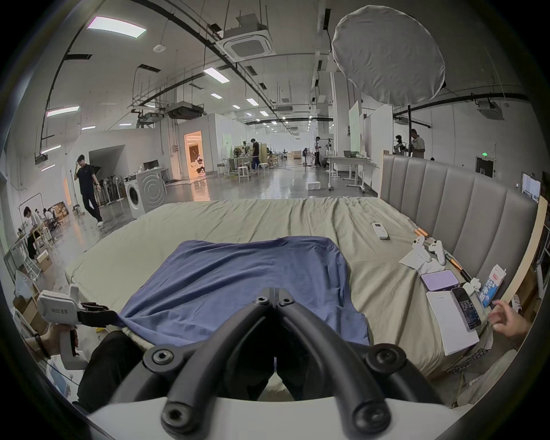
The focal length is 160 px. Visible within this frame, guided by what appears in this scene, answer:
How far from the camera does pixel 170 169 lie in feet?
20.506

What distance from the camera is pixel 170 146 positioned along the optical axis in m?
5.933

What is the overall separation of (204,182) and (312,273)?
579.3 centimetres

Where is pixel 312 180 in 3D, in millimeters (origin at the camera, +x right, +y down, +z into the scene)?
(1041, -1125, 4430)

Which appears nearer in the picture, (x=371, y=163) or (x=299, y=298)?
(x=299, y=298)

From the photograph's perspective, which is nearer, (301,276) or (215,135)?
(301,276)

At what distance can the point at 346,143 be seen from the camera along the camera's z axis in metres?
4.999

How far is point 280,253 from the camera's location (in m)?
0.559

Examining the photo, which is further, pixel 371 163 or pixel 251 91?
pixel 251 91

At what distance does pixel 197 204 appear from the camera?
4.100 ft

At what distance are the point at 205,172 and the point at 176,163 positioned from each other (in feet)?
5.129

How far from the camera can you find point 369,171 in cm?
322.3

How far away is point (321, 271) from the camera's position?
1.449ft

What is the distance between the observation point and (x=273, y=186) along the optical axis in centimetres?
408.8

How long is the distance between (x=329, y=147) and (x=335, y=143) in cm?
117.1

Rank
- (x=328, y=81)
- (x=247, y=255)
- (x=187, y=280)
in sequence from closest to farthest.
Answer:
(x=187, y=280) → (x=247, y=255) → (x=328, y=81)

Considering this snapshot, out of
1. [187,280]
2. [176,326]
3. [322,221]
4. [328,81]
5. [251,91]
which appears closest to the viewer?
[176,326]

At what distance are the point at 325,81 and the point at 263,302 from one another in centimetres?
792.7

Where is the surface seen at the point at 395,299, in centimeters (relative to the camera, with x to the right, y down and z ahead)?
(32.0, 21.1, 32.3)

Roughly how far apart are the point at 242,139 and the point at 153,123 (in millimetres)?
4407

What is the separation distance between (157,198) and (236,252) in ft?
9.086

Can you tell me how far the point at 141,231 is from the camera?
0.792 meters

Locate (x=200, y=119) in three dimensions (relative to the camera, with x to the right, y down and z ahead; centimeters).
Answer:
(-334.9, -450.3, 589.0)
